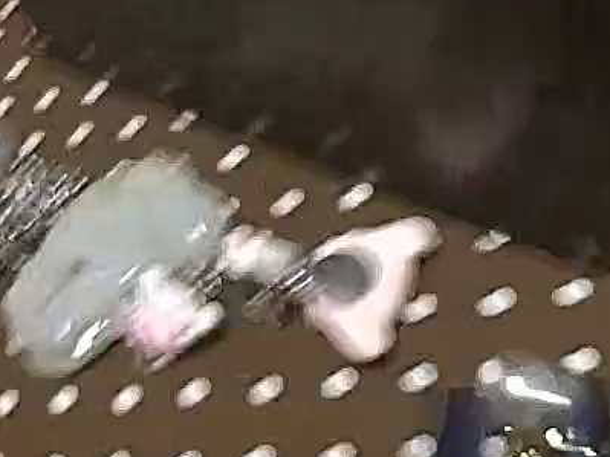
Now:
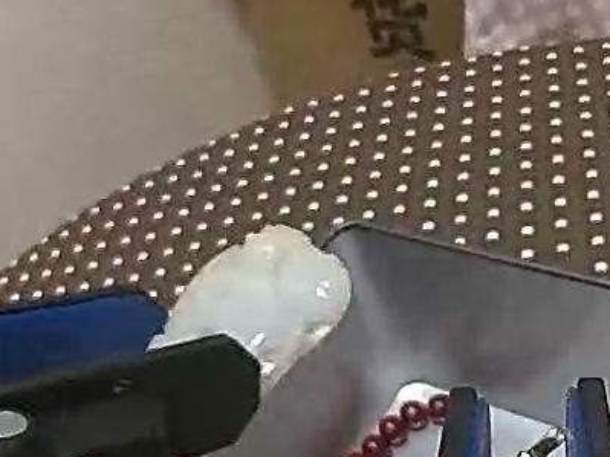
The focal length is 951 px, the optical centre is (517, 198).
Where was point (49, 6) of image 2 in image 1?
out of view
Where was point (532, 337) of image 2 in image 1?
out of view
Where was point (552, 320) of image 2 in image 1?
out of view
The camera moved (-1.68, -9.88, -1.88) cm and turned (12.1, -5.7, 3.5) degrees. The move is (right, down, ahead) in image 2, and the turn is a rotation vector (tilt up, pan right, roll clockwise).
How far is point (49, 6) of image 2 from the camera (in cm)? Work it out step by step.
In image 1: out of view, so can't triangulate
Estimated depth ≈ 89.0 cm
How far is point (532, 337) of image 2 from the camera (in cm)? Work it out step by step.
In image 1: out of view, so can't triangulate
Estimated depth ≈ 23.5 cm
